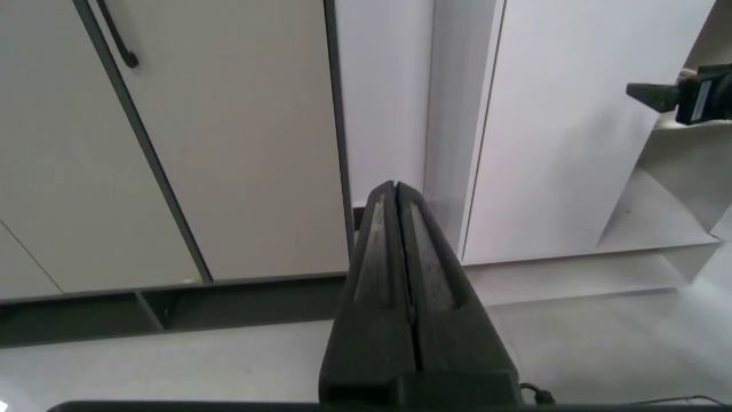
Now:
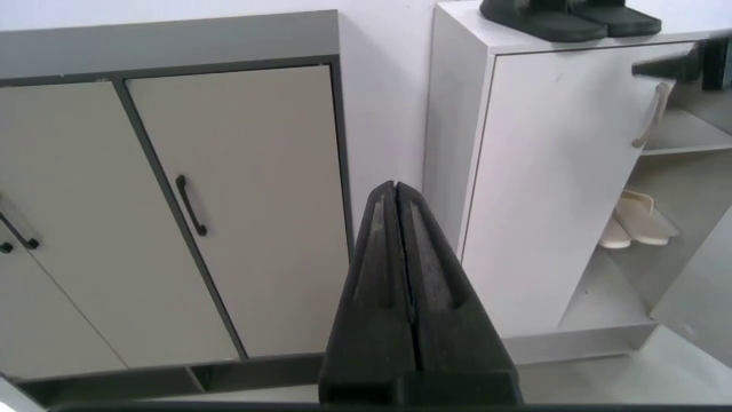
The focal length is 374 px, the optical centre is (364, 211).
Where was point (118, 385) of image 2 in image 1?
[58, 325]
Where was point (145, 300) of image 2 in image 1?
[70, 184]
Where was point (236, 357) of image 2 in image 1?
[197, 279]
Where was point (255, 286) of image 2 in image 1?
[213, 163]
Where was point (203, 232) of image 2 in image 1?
[132, 63]
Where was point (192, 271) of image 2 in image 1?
[127, 136]
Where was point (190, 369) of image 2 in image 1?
[141, 295]
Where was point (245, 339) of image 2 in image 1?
[208, 256]
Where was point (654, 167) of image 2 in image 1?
[719, 43]
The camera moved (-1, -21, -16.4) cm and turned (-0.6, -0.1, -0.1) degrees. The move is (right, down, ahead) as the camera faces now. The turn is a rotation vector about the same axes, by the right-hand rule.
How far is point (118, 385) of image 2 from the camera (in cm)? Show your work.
In image 1: (58, 325)
Lens distortion: small
Without the rotation = (58, 325) rotated by (0.6, 0.1, 0.1) degrees = (60, 320)
Parallax in y = 320 - 385 = -65 px
Pixels from centre = 320 - 211 = 109 px
Depth = (focal length × move down - pixels from centre × move ahead) / parallax = (374 × (-21) - 109 × (-16.4)) / (-65) = (-7854 - (-1787.6)) / (-65) = -6066.4 / (-65) = 93.3 cm
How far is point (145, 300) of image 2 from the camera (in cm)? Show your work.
In image 1: (70, 184)
Lens distortion: small
Without the rotation = (70, 184) rotated by (0.6, 0.1, 0.1) degrees = (71, 180)
Parallax in y = 180 - 300 = -120 px
Pixels from centre = 180 - 211 = -31 px
Depth = (focal length × move down - pixels from centre × move ahead) / parallax = (374 × (-21) - (-31) × (-16.4)) / (-120) = (-7854 - 508.4) / (-120) = -8362.4 / (-120) = 69.7 cm
